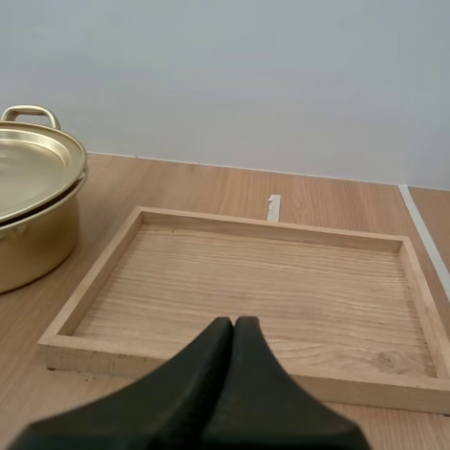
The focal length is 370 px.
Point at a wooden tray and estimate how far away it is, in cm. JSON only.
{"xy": [339, 298], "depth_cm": 29.8}
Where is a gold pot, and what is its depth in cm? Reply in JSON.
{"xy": [28, 177], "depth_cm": 28.1}
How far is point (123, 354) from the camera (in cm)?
22.2
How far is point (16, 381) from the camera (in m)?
0.226
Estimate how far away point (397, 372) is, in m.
0.247
